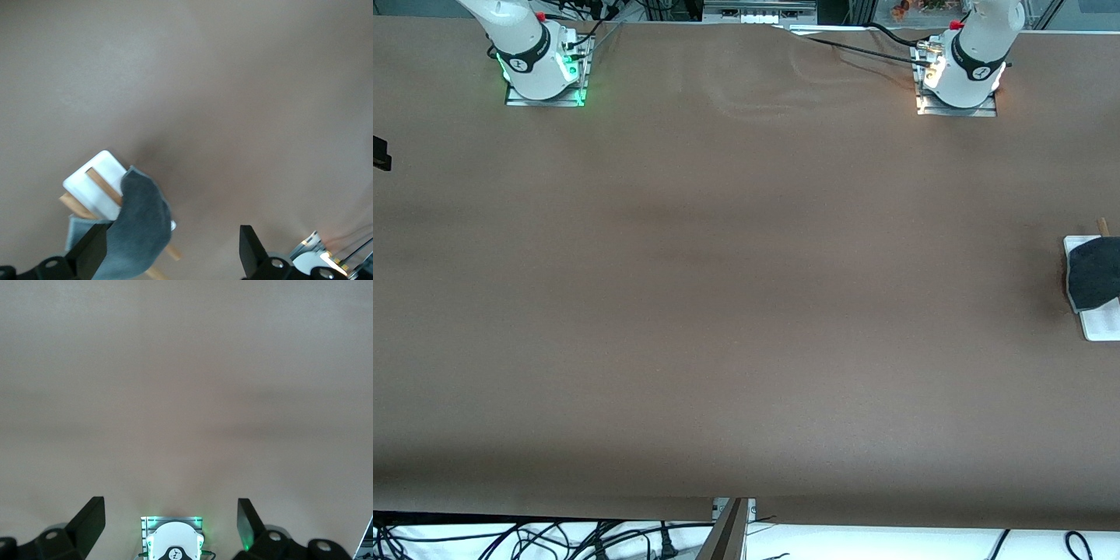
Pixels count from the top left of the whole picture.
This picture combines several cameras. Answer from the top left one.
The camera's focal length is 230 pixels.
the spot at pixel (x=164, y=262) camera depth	21.0 inches.
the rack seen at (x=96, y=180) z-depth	14.0 inches.
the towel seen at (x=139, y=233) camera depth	13.7 inches.
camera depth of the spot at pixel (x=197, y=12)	18.2 inches.
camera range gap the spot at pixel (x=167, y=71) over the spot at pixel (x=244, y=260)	12.9 inches.
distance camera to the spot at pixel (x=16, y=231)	16.7 inches.
